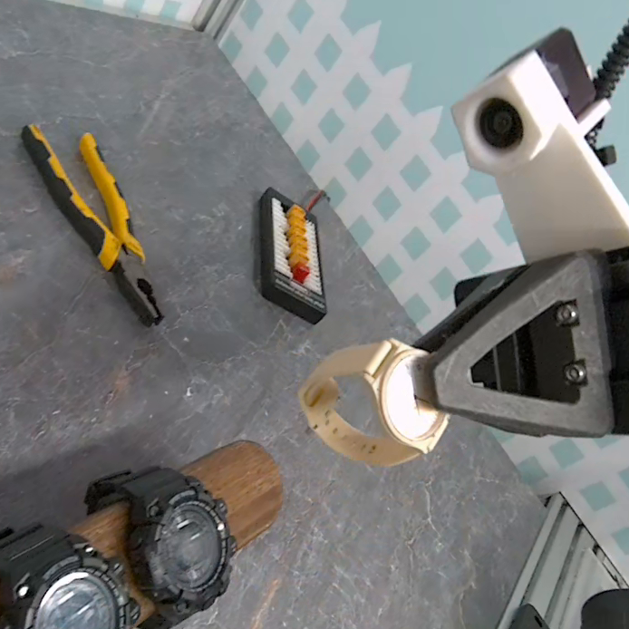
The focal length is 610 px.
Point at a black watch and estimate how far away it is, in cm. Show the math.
Location: (182, 546)
Endpoints: (141, 472), (203, 610)
Span in pixels = √((203 - 141)² + (610 - 472)²) = 151 px
Actual span ≈ 6.4 cm
Depth = focal length · actual span / span in pixels = 610 · 6.4 / 151 = 25.9 cm
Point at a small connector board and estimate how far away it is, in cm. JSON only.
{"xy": [291, 264], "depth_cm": 59.8}
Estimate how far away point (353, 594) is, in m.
0.456
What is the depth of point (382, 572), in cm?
48.7
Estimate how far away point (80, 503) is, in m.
0.359
